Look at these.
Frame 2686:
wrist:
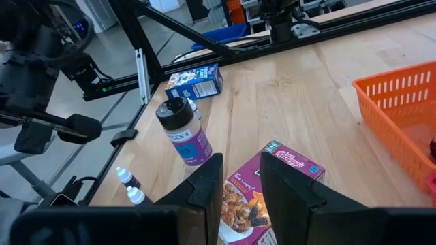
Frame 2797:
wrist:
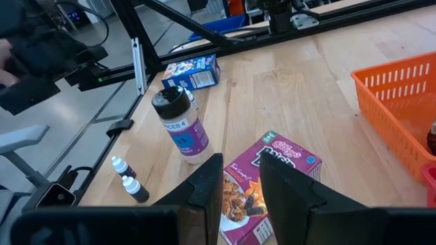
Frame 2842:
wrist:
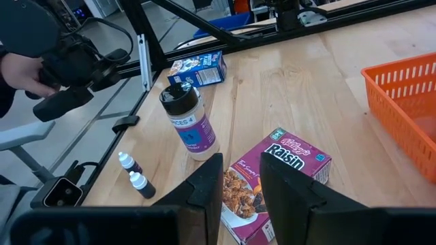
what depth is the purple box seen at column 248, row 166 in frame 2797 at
About 24.1 centimeters.

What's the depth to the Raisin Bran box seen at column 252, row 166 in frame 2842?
The Raisin Bran box seen at column 252, row 166 in frame 2842 sits about 23.8 centimeters away.

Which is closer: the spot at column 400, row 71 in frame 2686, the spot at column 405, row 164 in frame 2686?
The spot at column 405, row 164 in frame 2686, I think.

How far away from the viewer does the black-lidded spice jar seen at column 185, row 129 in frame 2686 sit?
About 27.7 centimeters from the camera.

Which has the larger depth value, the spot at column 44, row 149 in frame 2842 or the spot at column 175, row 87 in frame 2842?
That would be the spot at column 44, row 149 in frame 2842.

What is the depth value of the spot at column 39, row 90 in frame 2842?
29.7 centimeters from the camera.

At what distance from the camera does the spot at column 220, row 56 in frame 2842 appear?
Close to 48.5 centimeters.

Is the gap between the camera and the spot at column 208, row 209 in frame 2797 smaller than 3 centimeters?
No

